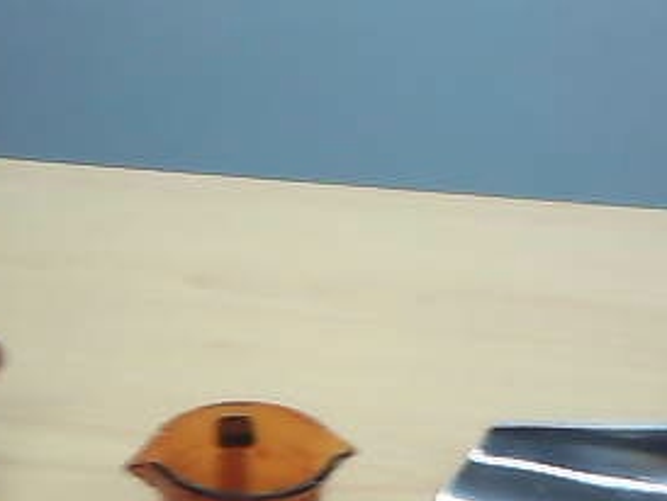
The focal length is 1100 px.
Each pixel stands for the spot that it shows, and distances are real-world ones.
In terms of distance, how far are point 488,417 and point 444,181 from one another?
140.0 cm

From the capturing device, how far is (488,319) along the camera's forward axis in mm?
588

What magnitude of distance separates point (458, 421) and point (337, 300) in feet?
0.446

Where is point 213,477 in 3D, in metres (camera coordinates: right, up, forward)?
(-0.038, -0.072, 0.345)

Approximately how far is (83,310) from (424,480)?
222 mm

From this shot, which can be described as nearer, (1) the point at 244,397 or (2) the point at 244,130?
(1) the point at 244,397

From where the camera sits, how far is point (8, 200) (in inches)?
28.47

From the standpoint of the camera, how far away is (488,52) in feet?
5.867

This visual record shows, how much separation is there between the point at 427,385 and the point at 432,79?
1.338 m

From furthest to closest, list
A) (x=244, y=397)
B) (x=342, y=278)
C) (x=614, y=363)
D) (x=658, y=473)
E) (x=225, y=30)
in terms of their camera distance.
(x=225, y=30), (x=342, y=278), (x=614, y=363), (x=244, y=397), (x=658, y=473)

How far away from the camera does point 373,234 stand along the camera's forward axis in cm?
70.1

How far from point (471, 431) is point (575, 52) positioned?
1404 millimetres

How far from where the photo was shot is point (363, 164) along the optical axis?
186.3cm

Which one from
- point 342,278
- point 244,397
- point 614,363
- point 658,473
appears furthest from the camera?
point 342,278

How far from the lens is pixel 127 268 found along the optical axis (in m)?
0.629

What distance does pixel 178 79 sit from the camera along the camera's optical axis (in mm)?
1815

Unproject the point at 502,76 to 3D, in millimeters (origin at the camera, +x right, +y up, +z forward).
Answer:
(273, 280, 1802)

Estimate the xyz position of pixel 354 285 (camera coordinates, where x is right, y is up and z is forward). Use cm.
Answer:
(1.2, -2.0, 62.1)

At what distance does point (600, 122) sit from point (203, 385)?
144.4 centimetres

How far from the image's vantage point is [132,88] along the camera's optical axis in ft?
5.991

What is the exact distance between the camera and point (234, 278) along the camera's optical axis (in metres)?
0.623

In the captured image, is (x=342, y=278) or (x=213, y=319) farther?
(x=342, y=278)
